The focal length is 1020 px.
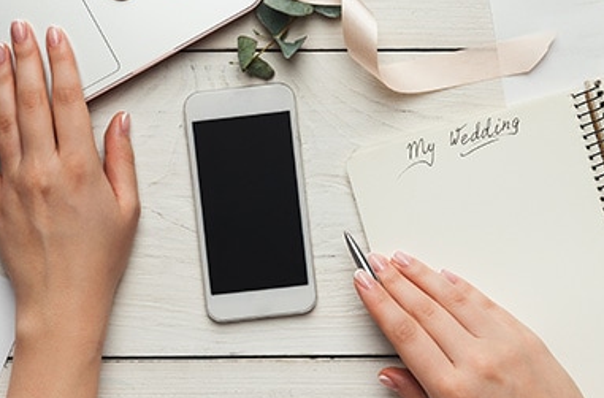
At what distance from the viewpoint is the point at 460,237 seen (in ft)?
2.60

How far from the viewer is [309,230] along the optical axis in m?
0.80

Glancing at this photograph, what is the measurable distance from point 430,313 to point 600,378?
14 centimetres

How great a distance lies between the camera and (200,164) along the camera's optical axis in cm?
80

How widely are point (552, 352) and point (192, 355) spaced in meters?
0.28

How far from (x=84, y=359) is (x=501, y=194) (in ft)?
1.12

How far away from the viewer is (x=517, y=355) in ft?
2.52

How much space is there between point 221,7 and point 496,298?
1.01 feet

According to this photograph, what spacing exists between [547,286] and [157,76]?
1.13ft

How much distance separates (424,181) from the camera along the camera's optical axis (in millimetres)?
792

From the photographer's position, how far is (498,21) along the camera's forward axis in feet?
2.59

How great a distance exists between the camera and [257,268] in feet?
2.60

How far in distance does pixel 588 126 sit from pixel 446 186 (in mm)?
121

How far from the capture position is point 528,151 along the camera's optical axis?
79 centimetres

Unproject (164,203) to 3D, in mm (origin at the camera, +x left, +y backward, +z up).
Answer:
(108, -803, -3)

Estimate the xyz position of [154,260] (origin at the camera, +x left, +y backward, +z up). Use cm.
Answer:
(11, -80, -5)

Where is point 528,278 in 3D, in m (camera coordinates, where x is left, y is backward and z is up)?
(-0.18, -0.79, -0.06)

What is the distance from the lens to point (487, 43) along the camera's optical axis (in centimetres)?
79
